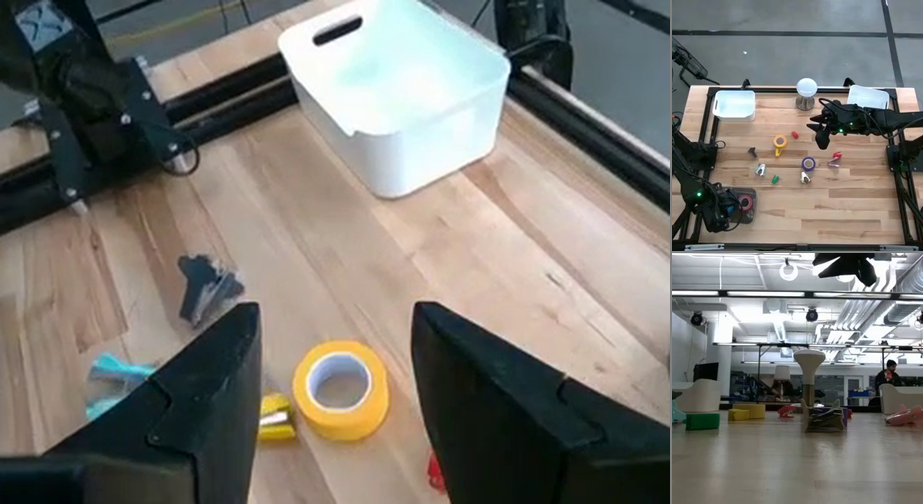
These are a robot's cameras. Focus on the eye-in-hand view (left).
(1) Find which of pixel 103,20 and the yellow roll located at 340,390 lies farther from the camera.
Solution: pixel 103,20
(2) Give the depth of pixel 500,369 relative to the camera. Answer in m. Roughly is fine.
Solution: around 0.08 meters
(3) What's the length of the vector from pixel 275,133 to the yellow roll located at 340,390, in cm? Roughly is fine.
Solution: around 29 centimeters
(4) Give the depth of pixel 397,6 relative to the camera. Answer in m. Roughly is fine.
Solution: around 0.58 meters
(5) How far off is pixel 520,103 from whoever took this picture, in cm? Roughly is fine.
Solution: around 56 centimeters
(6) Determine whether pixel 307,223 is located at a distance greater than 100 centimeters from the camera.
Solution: no
